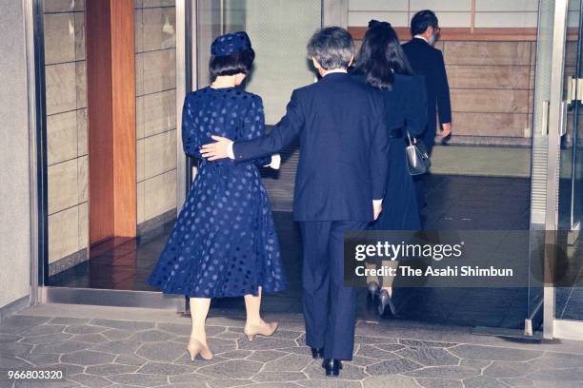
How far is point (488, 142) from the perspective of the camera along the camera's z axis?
12.7 meters

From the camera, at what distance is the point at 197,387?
4.72 meters

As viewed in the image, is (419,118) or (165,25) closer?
(419,118)

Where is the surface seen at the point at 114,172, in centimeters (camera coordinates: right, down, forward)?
(-133, -16, 780)

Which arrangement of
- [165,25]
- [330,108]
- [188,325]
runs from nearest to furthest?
[330,108]
[188,325]
[165,25]

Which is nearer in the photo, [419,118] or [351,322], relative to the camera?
[351,322]

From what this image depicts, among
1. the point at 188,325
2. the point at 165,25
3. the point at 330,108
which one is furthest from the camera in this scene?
the point at 165,25

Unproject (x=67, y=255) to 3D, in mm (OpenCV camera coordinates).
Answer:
(-1480, 405, 6855)

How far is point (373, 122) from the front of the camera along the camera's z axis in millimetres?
4750

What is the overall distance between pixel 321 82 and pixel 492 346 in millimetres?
1691

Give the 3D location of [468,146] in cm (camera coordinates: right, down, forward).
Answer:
(214, -57, 1256)

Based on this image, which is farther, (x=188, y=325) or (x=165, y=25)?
(x=165, y=25)

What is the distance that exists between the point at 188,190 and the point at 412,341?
1565 mm

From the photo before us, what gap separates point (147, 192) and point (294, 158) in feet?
3.82

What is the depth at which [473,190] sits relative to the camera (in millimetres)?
10000

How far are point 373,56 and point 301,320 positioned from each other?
152 centimetres

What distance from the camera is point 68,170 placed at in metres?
6.87

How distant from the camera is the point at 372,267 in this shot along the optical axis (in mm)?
6133

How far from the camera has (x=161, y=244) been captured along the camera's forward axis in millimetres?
7562

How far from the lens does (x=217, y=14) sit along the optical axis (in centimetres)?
620

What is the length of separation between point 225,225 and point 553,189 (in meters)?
1.74

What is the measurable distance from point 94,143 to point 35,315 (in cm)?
198

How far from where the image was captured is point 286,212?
27.8ft
